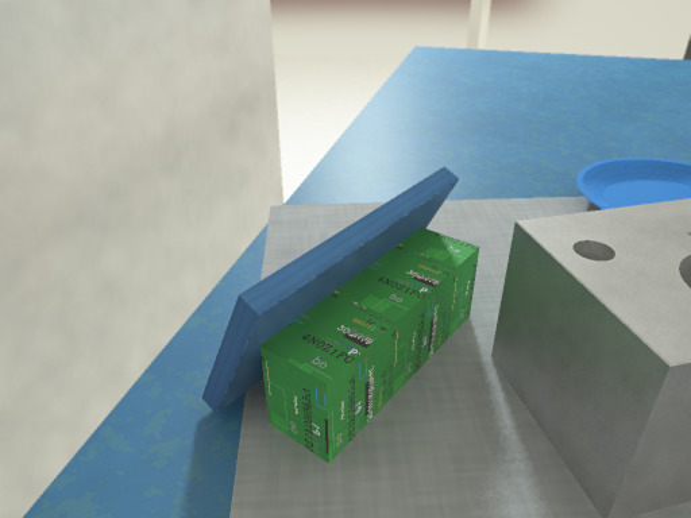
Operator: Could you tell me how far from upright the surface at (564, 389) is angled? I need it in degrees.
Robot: About 0°
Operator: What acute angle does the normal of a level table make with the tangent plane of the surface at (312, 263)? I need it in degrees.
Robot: About 64°
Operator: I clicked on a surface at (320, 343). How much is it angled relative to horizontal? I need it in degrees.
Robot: About 0°
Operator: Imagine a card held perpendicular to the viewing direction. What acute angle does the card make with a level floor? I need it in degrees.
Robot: About 58°
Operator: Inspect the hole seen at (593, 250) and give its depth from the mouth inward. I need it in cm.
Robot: About 0.6cm
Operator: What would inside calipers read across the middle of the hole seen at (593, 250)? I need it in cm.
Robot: About 1.5cm
